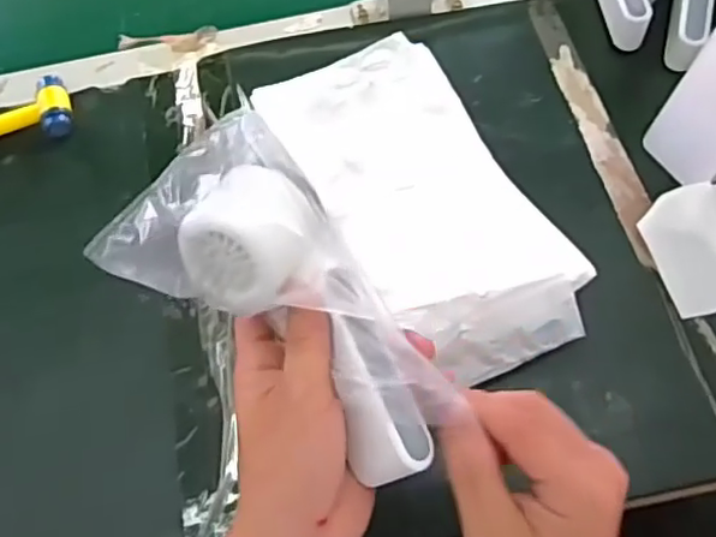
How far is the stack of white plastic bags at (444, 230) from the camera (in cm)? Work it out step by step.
Opposite edges: (324, 68), (541, 355)
Actual size ≈ 25.7 cm
Apparent size = √((541 - 324)² + (355 - 68)²) = 360 px
Focal length ≈ 730 px
Distance from the camera = focal length × actual size / apparent size = 730 × 25.7 / 360 = 52.1 cm
